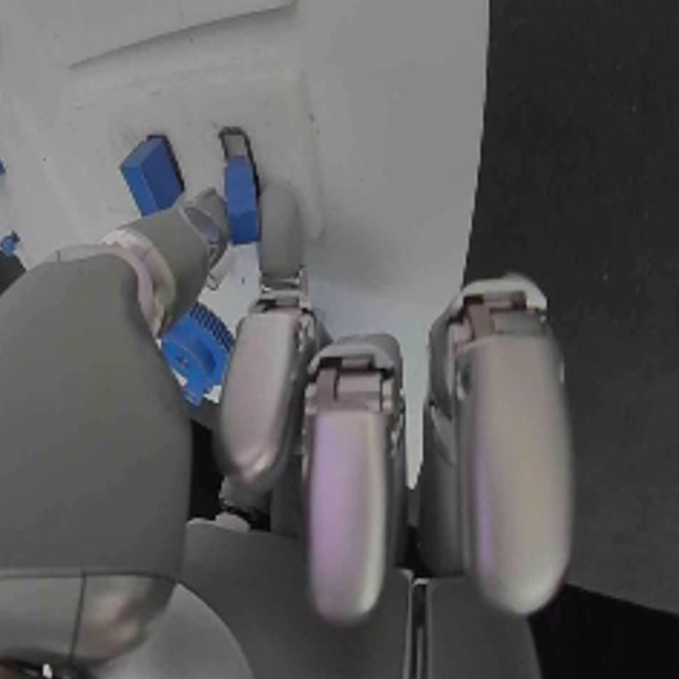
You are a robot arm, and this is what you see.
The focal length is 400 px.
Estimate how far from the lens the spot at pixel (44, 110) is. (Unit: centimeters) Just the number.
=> 14.3
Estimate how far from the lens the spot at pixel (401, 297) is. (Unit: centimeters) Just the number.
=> 15.3
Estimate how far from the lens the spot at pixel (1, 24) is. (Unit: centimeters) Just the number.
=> 11.1
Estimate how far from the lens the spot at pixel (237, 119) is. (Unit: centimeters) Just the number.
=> 11.4
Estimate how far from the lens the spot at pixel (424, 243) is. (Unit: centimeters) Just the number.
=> 13.4
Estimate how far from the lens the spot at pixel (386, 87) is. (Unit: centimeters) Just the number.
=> 10.3
